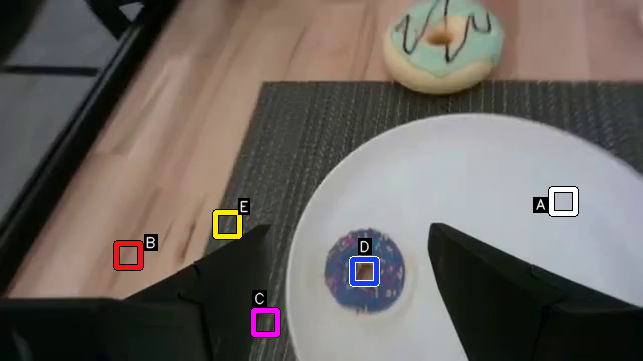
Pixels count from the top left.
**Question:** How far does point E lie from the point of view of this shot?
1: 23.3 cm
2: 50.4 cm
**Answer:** 1

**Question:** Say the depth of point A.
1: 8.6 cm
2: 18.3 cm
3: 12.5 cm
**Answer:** 2

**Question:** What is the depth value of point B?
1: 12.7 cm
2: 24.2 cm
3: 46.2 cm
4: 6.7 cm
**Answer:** 2

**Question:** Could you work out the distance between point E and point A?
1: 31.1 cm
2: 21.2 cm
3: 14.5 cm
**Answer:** 2

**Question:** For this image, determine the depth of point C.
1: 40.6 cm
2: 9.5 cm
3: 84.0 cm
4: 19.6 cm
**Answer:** 4

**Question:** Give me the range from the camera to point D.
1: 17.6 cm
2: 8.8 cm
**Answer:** 1

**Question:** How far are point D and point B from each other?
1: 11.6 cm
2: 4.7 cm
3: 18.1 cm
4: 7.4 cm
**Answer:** 3

